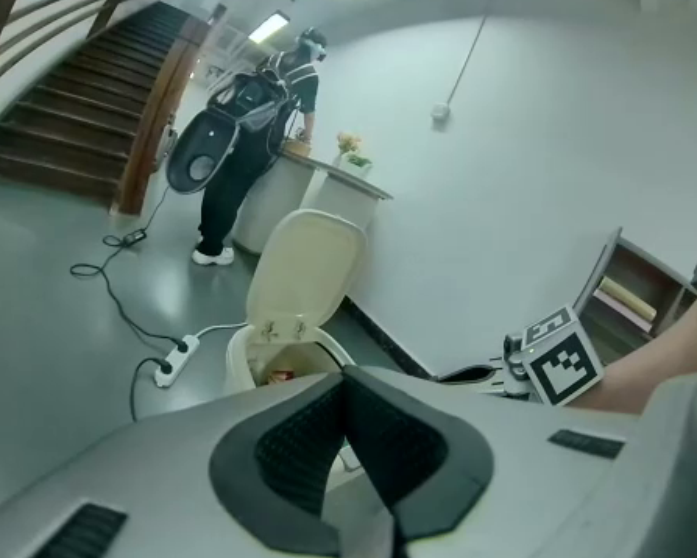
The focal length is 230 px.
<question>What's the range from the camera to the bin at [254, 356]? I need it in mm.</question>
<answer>Roughly 444 millimetres from the viewpoint.</answer>
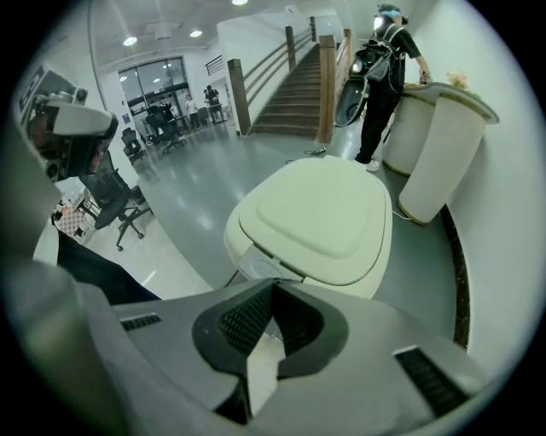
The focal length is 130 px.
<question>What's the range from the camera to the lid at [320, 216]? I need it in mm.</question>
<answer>Roughly 158 millimetres from the viewpoint.</answer>
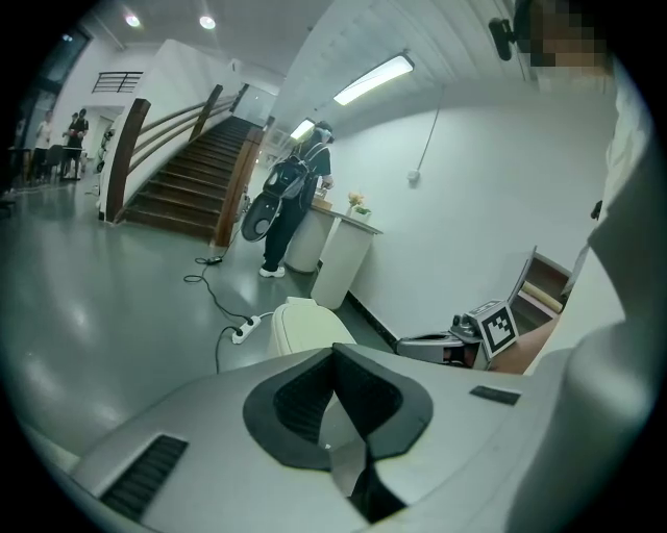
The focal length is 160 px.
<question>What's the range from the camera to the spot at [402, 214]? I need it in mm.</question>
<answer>Roughly 1307 millimetres from the viewpoint.</answer>
